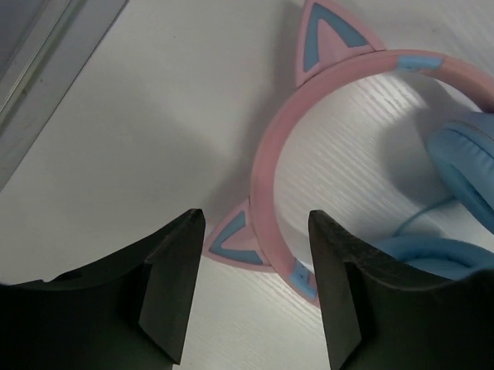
> Along the image's horizontal, which way should someone push the pink headband to move it toward the headphones, left or right?
right
> Once the picture is given a quarter turn to the right, is the pink headband positioned higher or lower than the headphones?
higher
> If only the right half of the picture were blacked out, would the cat ear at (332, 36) be mostly blacked out too?
yes
